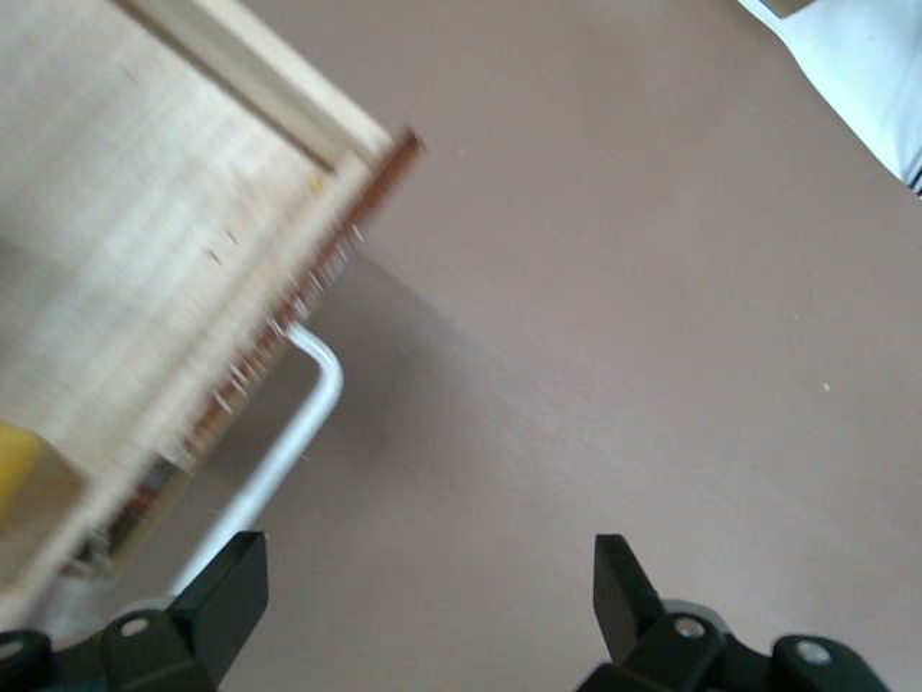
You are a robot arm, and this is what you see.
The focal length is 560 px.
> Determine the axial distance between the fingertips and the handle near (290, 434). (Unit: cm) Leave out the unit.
20.0
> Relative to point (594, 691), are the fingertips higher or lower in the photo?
higher
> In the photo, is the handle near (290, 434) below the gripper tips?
no
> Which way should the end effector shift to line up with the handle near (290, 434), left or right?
left
